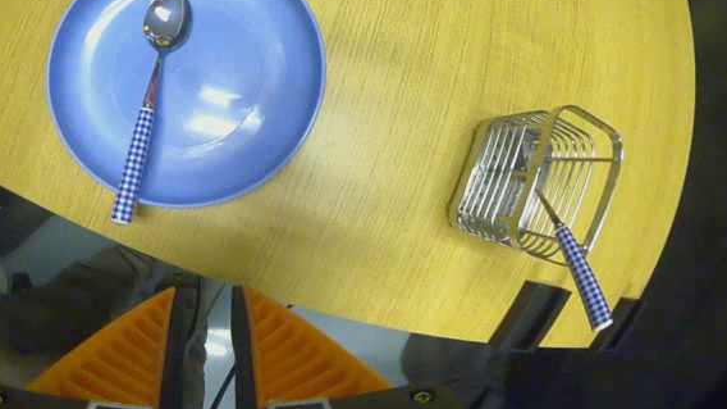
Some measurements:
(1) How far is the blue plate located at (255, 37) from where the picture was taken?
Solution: Maybe 0.271 meters.
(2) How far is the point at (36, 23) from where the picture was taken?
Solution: Maybe 0.228 meters.
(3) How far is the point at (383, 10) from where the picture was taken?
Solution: Maybe 0.301 meters.
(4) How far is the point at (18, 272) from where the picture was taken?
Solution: Maybe 0.844 meters.
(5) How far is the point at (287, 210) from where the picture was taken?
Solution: Maybe 0.302 meters.
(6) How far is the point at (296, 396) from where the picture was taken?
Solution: Maybe 0.092 meters.
